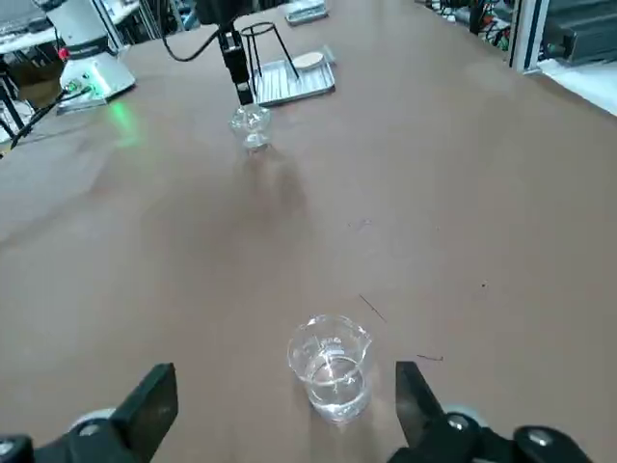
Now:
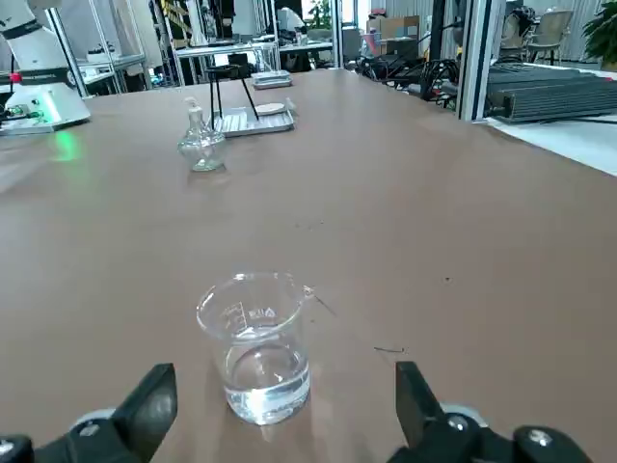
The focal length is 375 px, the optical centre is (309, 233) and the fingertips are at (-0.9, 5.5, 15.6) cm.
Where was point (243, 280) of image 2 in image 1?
[315, 323]
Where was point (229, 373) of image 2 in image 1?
[310, 381]
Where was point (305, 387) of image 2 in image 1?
[366, 392]
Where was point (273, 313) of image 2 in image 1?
[339, 340]
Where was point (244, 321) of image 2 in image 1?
[318, 347]
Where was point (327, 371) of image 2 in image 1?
[382, 376]
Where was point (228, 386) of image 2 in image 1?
[310, 391]
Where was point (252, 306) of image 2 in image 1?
[323, 336]
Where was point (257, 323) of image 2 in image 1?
[328, 347]
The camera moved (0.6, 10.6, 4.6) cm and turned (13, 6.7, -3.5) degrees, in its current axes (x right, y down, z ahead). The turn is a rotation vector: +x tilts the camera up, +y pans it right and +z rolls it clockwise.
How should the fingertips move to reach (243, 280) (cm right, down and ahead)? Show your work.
In image 1: (315, 323)
Lens distortion: small
Without the rotation = (315, 323) rotated by (-13, -6.7, 3.5) degrees = (261, 420)
Disparity in y = 420 - 280 = 140 px
Pixels from centre = 420 - 233 = 187 px
Depth = (focal length * move down - pixels from centre * move ahead) / disparity = (375 * 10.6 - 187 * 4.6) / 140 = (3975 - 860.2) / 140 = 3114.8 / 140 = 22.2 cm
Right of the camera = (x - centre x) * depth / focal length = (243 - 309) * 22.2 / 375 = -3.9 cm
Down from the camera = (y - centre y) * depth / focal length = (280 - 233) * 22.2 / 375 = 2.8 cm
Offset = (right, down, depth) - fingertips = (-3.9, 2.8, 22.2) - (-0.9, 5.5, 15.6) = (-3.0, -2.7, 6.6) cm
Would the fingertips close on that exact spot? no
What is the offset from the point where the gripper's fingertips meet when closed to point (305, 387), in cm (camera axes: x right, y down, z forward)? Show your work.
In image 1: (366, 392)
Lens distortion: small
Without the rotation = (366, 392) rotated by (-13, -6.7, 3.5) degrees = (312, 505)
Disparity in y = 505 - 387 = 118 px
Pixels from centre = 505 - 233 = 272 px
Depth = (focal length * move down - pixels from centre * move ahead) / disparity = (375 * 10.6 - 272 * 4.6) / 118 = (3975 - 1251.2) / 118 = 2723.8 / 118 = 23.1 cm
Right of the camera = (x - centre x) * depth / focal length = (305 - 309) * 23.1 / 375 = -0.2 cm
Down from the camera = (y - centre y) * depth / focal length = (387 - 233) * 23.1 / 375 = 9.5 cm
Offset = (right, down, depth) - fingertips = (-0.2, 9.5, 23.1) - (-0.9, 5.5, 15.6) = (0.7, 4.0, 7.5) cm
Would the fingertips close on that exact spot? no
